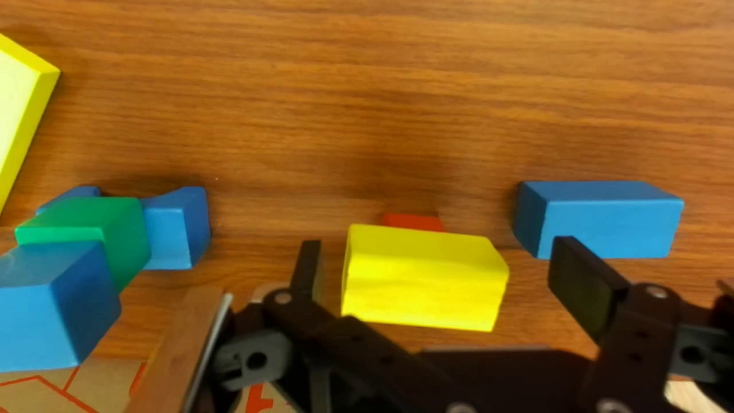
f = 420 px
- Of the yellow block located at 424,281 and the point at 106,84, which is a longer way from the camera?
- the point at 106,84
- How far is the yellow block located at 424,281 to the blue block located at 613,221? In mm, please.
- Close to 88 mm.
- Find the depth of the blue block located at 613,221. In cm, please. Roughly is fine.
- Somewhere near 18 cm.
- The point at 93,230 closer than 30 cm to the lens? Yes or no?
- Yes
